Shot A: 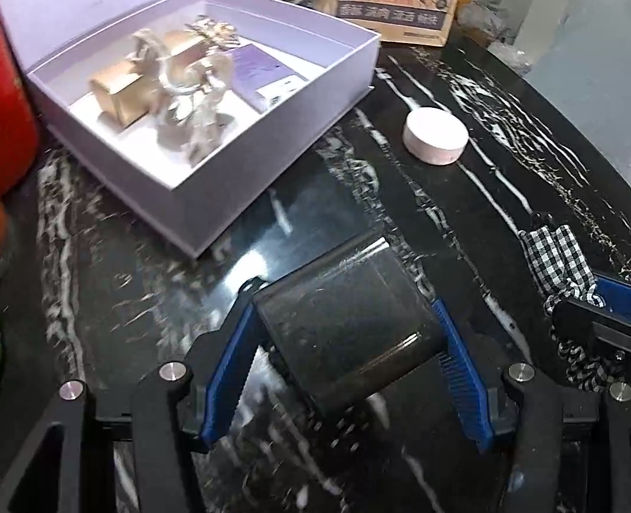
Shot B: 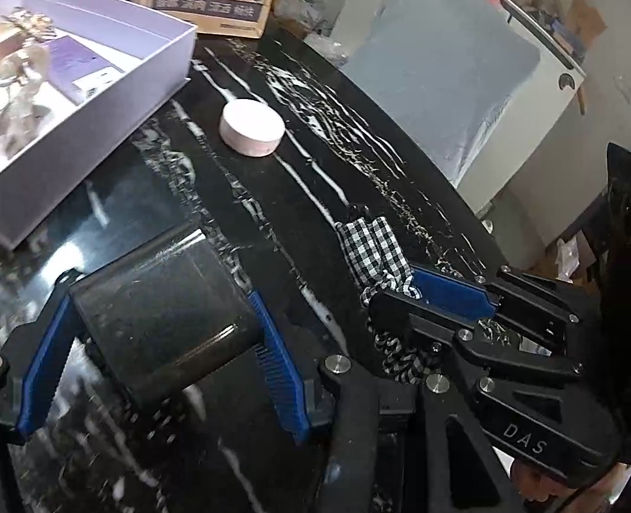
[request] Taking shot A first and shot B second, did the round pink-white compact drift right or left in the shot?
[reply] left
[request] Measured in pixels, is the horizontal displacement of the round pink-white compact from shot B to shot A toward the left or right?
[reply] right
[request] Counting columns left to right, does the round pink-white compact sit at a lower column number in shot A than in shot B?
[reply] no
